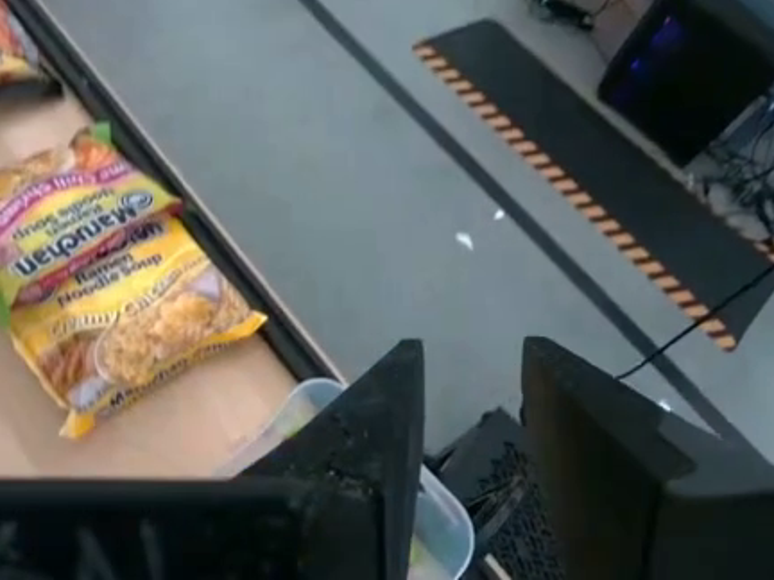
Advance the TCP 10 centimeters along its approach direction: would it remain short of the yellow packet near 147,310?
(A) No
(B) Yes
B
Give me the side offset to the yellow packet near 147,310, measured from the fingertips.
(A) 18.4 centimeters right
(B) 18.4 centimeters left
B
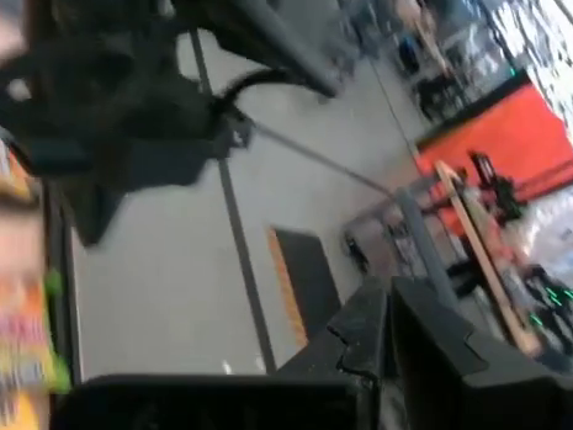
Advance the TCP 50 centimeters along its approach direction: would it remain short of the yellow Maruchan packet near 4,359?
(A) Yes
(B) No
B
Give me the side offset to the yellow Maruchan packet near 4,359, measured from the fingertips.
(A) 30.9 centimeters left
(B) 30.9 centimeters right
A
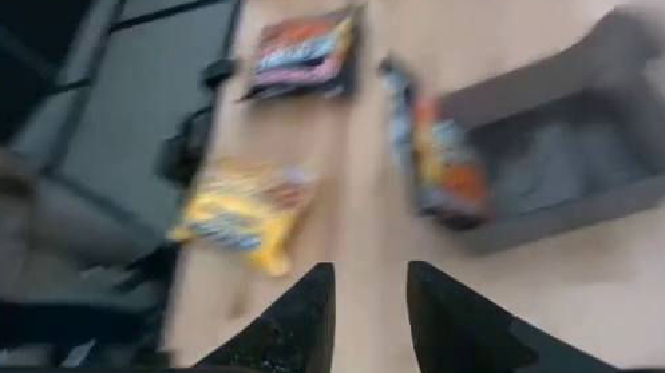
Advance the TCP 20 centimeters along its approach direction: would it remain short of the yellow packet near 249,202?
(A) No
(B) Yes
B
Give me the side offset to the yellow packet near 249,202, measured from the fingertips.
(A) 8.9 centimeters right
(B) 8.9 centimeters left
B
